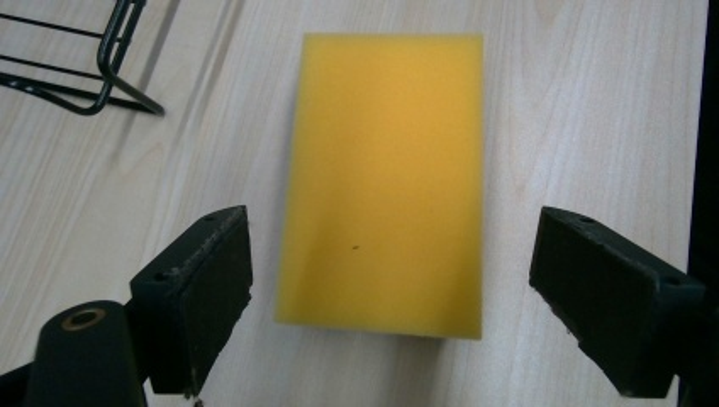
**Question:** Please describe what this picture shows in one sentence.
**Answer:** A yellow rectangular sponge lies on a pale wood-grain surface between two black gripper jaws, with part of a black wire rack in the top left corner.

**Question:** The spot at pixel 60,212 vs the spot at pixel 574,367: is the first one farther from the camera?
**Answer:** Yes.

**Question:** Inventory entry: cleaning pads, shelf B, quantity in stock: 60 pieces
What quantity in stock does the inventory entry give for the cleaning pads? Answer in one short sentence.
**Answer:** The entry gives 60 pieces in stock.

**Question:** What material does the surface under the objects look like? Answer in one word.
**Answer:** Wood

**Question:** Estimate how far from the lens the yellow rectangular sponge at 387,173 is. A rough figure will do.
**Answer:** 129 mm.

